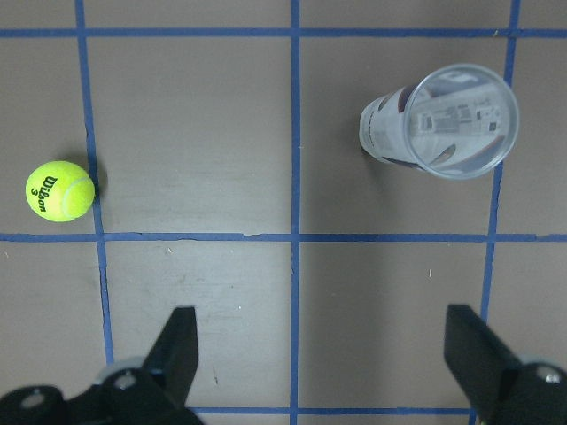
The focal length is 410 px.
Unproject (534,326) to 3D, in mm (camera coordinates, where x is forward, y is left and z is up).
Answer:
(528, -312, -148)

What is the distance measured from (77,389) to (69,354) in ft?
0.164

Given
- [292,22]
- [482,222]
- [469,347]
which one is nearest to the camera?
[469,347]

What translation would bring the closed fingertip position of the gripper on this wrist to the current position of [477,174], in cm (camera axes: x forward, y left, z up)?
(12.1, -11.5, 6.3)

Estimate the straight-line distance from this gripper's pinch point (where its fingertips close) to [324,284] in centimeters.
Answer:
36.2

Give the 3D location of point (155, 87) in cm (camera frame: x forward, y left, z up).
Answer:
(47.0, 15.4, 14.1)

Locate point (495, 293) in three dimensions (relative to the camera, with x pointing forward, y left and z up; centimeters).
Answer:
(51.9, -25.7, -10.4)

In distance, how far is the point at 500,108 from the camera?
10.81 inches

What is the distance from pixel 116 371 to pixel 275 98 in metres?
0.410

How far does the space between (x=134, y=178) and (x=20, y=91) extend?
15.8 centimetres

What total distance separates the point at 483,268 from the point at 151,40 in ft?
1.560

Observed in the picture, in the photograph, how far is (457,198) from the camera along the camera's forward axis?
19.51 inches

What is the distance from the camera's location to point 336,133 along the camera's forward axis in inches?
18.91

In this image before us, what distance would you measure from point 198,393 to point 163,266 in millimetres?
179

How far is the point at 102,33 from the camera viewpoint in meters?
0.459

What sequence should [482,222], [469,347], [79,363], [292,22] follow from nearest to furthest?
[469,347]
[292,22]
[482,222]
[79,363]

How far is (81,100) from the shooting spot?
47.3 centimetres

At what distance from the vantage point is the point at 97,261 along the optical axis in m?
0.510

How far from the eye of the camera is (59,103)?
18.63 inches

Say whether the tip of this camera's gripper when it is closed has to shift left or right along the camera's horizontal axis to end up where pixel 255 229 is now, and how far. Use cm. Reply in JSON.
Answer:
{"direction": "left", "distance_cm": 5.4}

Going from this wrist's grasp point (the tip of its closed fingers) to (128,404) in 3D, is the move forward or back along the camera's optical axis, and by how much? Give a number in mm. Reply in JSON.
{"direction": "back", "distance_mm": 71}

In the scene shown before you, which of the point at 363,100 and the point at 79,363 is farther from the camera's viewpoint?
the point at 79,363

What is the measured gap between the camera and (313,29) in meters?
0.458

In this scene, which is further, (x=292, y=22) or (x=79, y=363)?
(x=79, y=363)

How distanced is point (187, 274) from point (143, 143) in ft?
0.545

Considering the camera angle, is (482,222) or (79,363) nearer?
(482,222)

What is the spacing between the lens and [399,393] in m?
0.546
